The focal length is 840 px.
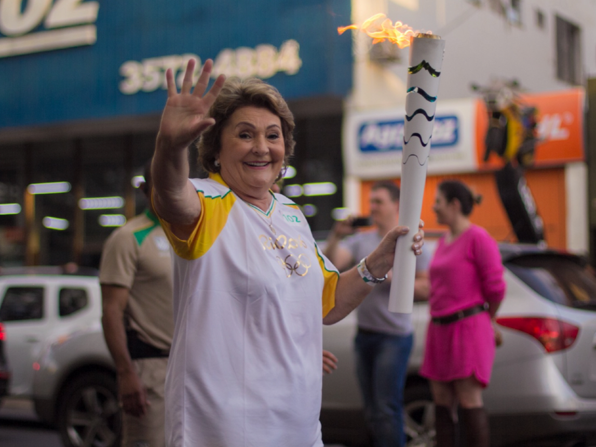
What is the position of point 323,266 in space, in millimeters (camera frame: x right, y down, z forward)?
(87, 146, 2857)

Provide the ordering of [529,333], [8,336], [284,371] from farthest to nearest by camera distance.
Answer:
1. [8,336]
2. [529,333]
3. [284,371]

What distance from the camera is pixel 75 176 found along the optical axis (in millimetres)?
18937

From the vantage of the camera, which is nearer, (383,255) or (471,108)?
(383,255)

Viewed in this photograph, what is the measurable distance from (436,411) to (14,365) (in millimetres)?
5686

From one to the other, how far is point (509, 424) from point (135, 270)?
10.2 feet

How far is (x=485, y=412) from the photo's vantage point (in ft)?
18.2

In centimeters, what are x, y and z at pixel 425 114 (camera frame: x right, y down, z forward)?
(38, -33, 253)

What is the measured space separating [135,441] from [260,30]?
1205cm

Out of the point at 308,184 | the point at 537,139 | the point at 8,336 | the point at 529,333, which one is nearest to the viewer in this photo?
the point at 529,333

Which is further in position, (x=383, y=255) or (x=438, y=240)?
(x=438, y=240)

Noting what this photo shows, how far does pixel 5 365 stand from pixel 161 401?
444cm

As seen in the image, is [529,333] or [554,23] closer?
[529,333]

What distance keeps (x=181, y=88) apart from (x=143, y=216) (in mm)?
2426

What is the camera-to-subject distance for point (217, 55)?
15.7m

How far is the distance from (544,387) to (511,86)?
369 inches

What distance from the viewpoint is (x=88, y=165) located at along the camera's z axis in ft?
61.7

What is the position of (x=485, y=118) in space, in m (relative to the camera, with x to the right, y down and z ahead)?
(3.16, -1.77, 14.21)

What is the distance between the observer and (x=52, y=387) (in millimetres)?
7452

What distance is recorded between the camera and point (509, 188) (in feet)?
43.5

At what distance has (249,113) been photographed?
2612 mm

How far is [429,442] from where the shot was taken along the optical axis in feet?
20.5

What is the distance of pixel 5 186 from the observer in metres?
19.7
